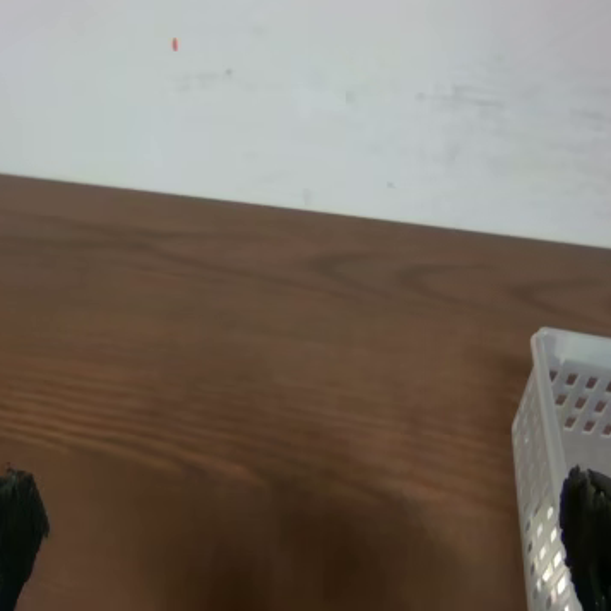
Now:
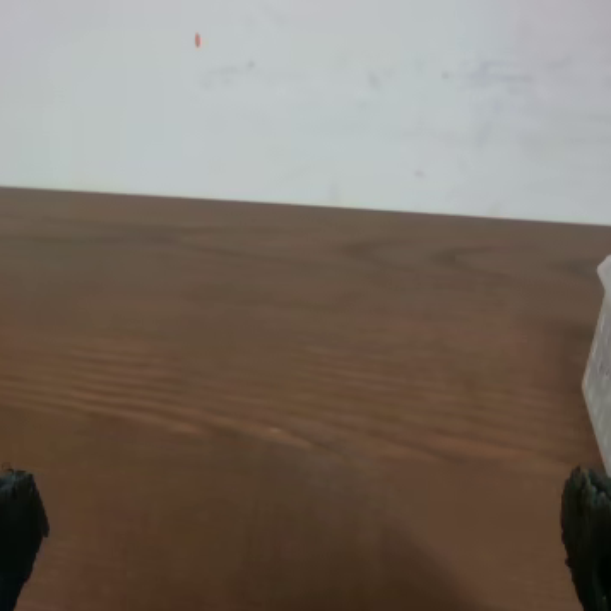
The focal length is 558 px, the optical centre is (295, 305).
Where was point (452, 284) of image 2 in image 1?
[410, 309]
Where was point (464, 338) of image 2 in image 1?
[415, 370]
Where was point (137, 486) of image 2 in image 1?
[117, 524]
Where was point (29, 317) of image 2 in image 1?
[12, 336]
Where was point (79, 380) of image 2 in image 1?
[62, 410]
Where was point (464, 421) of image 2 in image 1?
[405, 461]
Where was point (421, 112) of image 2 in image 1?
[394, 129]
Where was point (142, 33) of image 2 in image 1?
[117, 33]
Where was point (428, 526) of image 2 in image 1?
[364, 565]
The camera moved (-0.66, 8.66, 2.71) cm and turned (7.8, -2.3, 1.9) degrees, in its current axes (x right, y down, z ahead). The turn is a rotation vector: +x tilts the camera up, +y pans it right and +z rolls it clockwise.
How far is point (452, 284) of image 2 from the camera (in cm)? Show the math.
In image 1: (410, 309)
Lens distortion: small
With the camera's turn undone = (410, 309) rotated by (-7.8, 2.3, -1.9) degrees = (436, 382)
Disparity in y = 382 − 284 = 98 px
Pixels from centre = 382 − 305 = 77 px
Depth = (focal length × move down − pixels from centre × move ahead) / disparity = (558 × 8.66 − 77 × 2.71) / 98 = (4832.28 − 208.67) / 98 = 4623.61 / 98 = 47.2 cm
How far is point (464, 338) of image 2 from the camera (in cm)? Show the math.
In image 1: (415, 370)
Lens distortion: small
With the camera's turn undone = (415, 370) rotated by (-7.8, 2.3, -1.9) degrees = (446, 445)
Disparity in y = 445 − 338 = 107 px
Pixels from centre = 445 − 305 = 140 px
Depth = (focal length × move down − pixels from centre × move ahead) / disparity = (558 × 8.66 − 140 × 2.71) / 107 = (4832.28 − 379.4) / 107 = 4452.88 / 107 = 41.6 cm
